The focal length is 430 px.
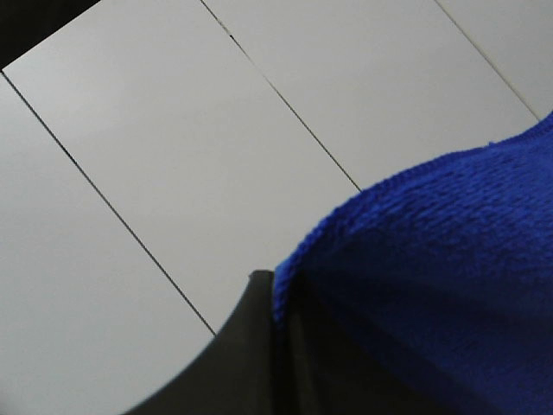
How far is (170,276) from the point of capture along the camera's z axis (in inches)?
21.45

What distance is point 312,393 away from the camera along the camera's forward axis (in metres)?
0.063

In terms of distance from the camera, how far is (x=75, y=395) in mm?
517

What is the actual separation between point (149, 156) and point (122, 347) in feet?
0.792

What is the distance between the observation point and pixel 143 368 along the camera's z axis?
527 millimetres

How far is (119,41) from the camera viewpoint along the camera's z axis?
0.585 m

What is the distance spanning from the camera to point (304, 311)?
92 millimetres

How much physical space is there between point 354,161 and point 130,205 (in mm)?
304

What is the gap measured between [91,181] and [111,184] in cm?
2.6

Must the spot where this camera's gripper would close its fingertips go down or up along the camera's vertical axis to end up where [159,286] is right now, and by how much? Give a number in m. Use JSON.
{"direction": "down", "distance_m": 0.092}

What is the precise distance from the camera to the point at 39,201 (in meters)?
0.548

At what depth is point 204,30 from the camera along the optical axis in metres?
0.596

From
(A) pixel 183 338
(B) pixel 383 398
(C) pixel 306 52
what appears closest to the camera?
(B) pixel 383 398

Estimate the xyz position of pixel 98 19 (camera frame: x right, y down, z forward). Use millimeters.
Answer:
(-240, -231, 588)

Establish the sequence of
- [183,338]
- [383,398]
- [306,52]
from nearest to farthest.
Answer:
[383,398], [183,338], [306,52]

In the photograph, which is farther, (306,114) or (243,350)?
(306,114)

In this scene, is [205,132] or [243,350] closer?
[243,350]

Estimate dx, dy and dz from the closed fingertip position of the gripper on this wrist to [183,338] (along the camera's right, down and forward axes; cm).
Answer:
(-11.4, 15.5, 41.5)

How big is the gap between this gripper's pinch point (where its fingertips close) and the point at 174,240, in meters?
0.451

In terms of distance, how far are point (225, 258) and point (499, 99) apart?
44.3 cm

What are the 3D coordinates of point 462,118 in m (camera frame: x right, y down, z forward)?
(0.263, -0.098, 0.602)

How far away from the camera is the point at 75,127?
563mm

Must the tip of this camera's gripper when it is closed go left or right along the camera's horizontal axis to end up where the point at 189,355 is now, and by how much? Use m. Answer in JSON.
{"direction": "left", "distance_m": 0.106}

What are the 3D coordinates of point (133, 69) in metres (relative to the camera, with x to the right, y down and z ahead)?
(-0.191, -0.161, 0.580)

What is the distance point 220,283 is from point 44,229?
23.2 centimetres

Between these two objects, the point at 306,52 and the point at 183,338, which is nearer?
the point at 183,338

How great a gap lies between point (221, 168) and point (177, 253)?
12.5cm
